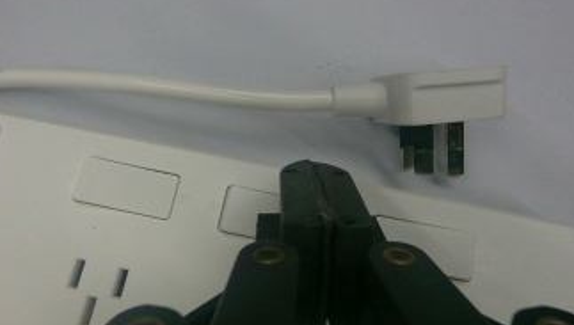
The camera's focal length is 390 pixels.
(1) Say the depth of point (340, 217). Answer in a sentence.
Solution: The distance from the camera to point (340, 217) is 0.074 m.
(2) How far from point (340, 217) is point (36, 41)? Answer in a sentence.
Solution: A straight line from point (36, 41) to point (340, 217) would be 0.149 m long.
(3) How far is point (121, 183) from where the picture was taken? Answer in a sentence.
Solution: By my estimate, point (121, 183) is 0.113 m from the camera.
(4) Camera distance of point (260, 38)? Answer in a sentence.
Solution: Measured from the camera, point (260, 38) is 0.158 m away.
(5) What's the camera's distance to point (36, 41)? Answer in a sentence.
Solution: In this image, the depth of point (36, 41) is roughly 0.153 m.
